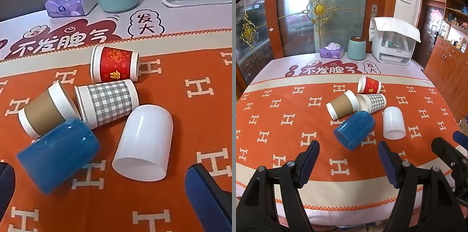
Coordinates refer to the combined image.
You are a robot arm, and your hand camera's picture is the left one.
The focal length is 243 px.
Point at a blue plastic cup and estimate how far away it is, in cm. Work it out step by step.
Pixel: (59, 159)
Opposite edges: (29, 176), (91, 130)
Size in the image = sqrt((91 - 29)^2 + (176 - 130)^2) = 77 px
Real size: about 10.5 cm
Distance from the camera = focal length * real size / size in the image = 243 * 10.5 / 77 = 33.1 cm
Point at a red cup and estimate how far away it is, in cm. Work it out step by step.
Pixel: (114, 63)
Opposite edges: (90, 64), (137, 64)
Size in the image = 137 - 90 = 47 px
Real size: about 8.3 cm
Distance from the camera = focal length * real size / size in the image = 243 * 8.3 / 47 = 42.9 cm
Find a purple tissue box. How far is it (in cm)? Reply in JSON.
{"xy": [71, 3], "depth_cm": 69.8}
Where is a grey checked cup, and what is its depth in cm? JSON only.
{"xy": [107, 102], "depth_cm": 35.5}
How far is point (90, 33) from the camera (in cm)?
63.0
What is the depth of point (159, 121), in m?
0.313
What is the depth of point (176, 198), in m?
0.284
